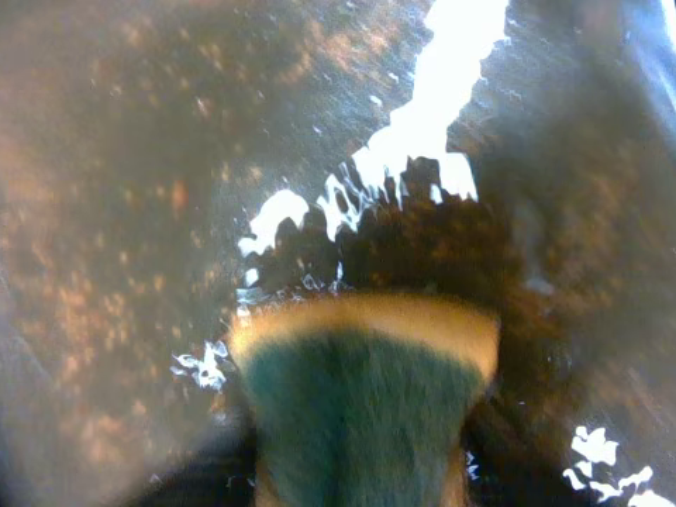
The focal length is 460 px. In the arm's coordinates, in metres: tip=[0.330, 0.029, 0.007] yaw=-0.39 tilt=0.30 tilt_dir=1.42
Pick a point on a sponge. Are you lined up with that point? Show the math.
Sponge: at (366, 366)
Where the gripper would land: (363, 419)
Gap right in the picture ≈ 0.001 m
Gap up in the picture ≈ 0.014 m
Picture right, in the arm's axes = (cos(yaw), sin(yaw)) = (cos(-0.39), sin(-0.39)) = (0.925, -0.380)
Picture up, in the arm's axes = (-sin(yaw), cos(yaw)) = (0.380, 0.925)
Move = gap right · picture right + gap up · picture up = 0.001 · (0.925, -0.380) + 0.014 · (0.380, 0.925) = (0.006, 0.013) m
Target = tip + move = (0.330, 0.029) + (0.006, 0.013) = (0.336, 0.042) m
Length of the move = √(0.006² + 0.013²) = 0.014 m
Lined up (within 0.02 m)? 0.014 < 0.02, so yes
